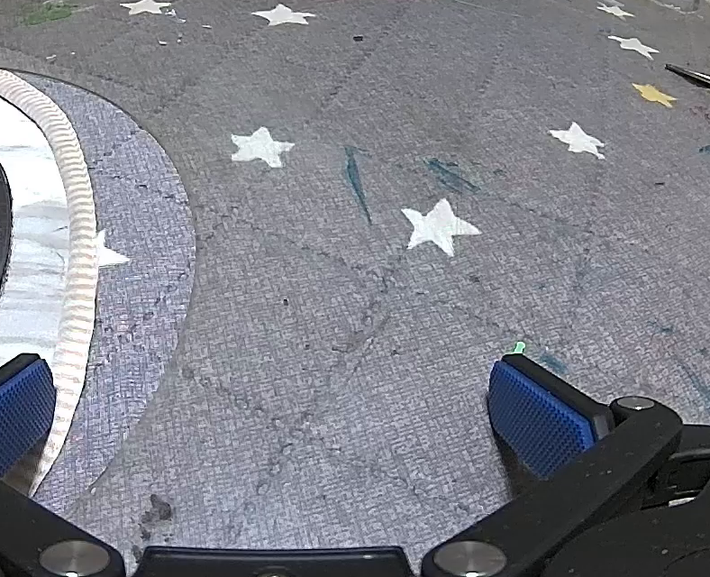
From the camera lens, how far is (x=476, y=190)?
231 mm

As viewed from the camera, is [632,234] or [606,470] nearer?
[606,470]

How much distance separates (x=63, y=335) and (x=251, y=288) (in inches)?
2.14

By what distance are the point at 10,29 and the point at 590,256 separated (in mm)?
293

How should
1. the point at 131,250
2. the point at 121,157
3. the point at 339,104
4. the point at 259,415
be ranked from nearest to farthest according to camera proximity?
the point at 259,415, the point at 131,250, the point at 121,157, the point at 339,104

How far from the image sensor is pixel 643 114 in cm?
28.8

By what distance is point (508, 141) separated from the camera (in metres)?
0.256

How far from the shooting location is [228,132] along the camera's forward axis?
24.1 cm

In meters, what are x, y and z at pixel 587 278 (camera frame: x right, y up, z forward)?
(0.074, 0.002, 0.206)

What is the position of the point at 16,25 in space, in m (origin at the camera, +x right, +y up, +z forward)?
(-0.174, 0.134, 0.297)

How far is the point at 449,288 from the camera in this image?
0.647 feet

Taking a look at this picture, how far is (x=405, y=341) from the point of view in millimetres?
181

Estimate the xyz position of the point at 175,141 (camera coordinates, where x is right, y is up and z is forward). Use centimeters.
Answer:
(-6.5, 5.3, 23.4)

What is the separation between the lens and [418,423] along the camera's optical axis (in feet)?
0.534

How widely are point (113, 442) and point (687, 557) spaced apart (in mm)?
128

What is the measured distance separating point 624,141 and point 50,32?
0.276 metres

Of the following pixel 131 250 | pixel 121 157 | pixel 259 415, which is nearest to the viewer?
pixel 259 415

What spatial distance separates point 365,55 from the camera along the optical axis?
0.298m

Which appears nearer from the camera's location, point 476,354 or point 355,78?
point 476,354

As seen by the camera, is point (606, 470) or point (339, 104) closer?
point (606, 470)

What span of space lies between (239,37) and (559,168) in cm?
16.2

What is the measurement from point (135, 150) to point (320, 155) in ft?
0.220

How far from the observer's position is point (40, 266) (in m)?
0.184
